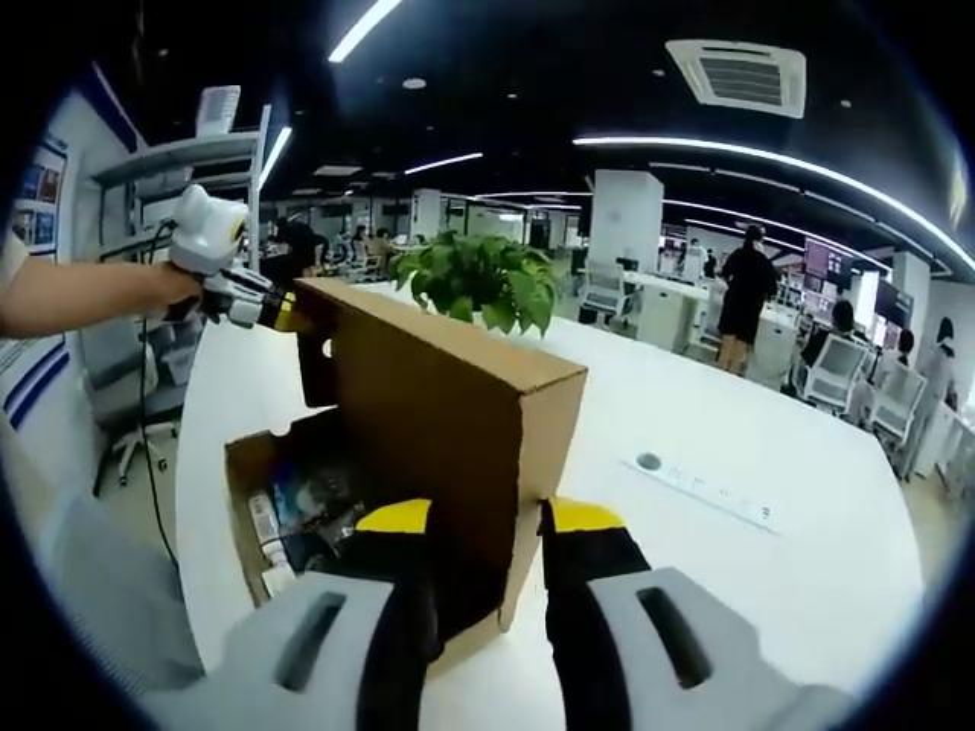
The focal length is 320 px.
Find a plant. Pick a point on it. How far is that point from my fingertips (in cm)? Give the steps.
Where the fingertips would meet: pixel (515, 490), depth ≈ 12.8 cm
Plant: pixel (495, 277), depth ≈ 61.5 cm
Forward = object depth − fingertip depth = 61.5 − 12.8 = 48.7 cm
Right of the fingertips ≈ 0.3 cm
Down from the fingertips ≈ -21.7 cm
Straight-line distance = √(forward² + right² + down²) = √(48.7² + 0.3² + (-21.7)²) = 53.3 cm
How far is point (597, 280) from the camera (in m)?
3.185
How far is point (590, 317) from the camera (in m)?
3.466
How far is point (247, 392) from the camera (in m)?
0.530
